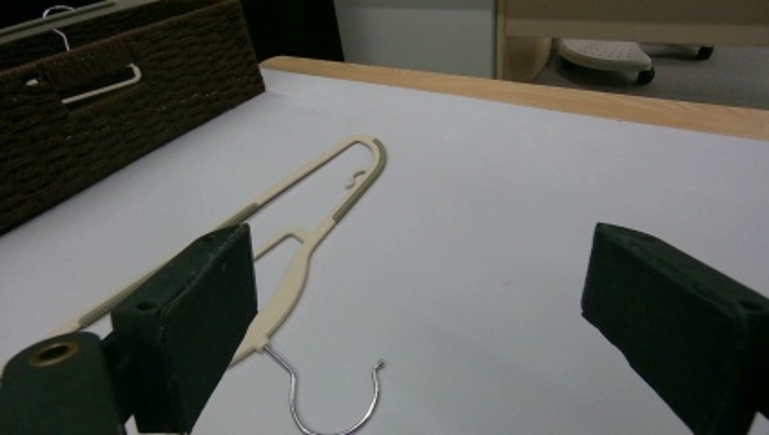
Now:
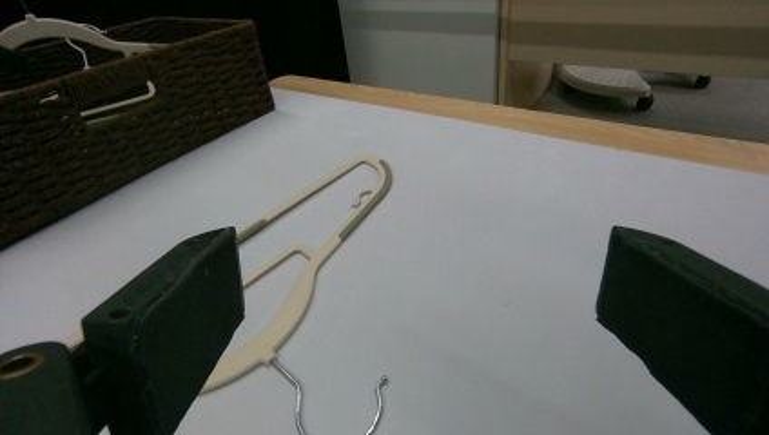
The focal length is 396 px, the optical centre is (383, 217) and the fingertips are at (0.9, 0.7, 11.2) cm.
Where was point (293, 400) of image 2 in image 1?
[287, 387]
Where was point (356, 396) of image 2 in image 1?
[352, 381]
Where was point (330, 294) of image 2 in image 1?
[325, 278]
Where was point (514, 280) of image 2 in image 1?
[511, 259]
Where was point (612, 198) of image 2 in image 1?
[613, 172]
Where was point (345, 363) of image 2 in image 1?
[340, 348]
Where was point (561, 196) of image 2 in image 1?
[560, 171]
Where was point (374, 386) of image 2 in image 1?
[370, 371]
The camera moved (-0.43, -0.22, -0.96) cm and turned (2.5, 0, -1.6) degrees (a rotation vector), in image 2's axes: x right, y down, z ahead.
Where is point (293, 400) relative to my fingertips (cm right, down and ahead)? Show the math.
In image 1: (287, 387)
Lens distortion: small
With the camera's turn undone = (287, 387) rotated by (-2.5, 0, 1.6) degrees = (280, 405)
Parallax in x = 280 - 293 = -13 px
Pixels from centre = 280 - 383 = -103 px
Depth = (focal length · move right - pixels from centre · move ahead) / parallax = (396 · (-0.43) - (-103) · (-0.96)) / (-13) = (-170.28 - 98.88) / (-13) = -269.16 / (-13) = 20.7 cm
Right of the camera ≈ -4.8 cm
Down from the camera ≈ 9.7 cm
Offset = (right, down, depth) - fingertips = (-4.8, 9.7, 20.7) - (0.9, 0.7, 11.2) = (-5.7, 9.0, 9.5) cm
Between the fingers? no
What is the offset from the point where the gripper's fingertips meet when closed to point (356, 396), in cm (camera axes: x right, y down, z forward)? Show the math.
In image 1: (352, 381)
Lens distortion: small
With the camera's turn undone = (352, 381) rotated by (-2.5, 0, 1.6) degrees = (347, 401)
Parallax in x = 347 - 356 = -9 px, too small to triangulate
Depth ≈ 21.4 cm
Right of the camera = (x - centre x) · depth / focal length = (356 - 383) · 21.4 / 396 = -1.5 cm
Down from the camera = (y - centre y) · depth / focal length = (396 - 217) · 21.4 / 396 = 9.7 cm
Offset = (right, down, depth) - fingertips = (-1.5, 9.7, 21.4) - (0.9, 0.7, 11.2) = (-2.4, 9.0, 10.2) cm
Between the fingers? no
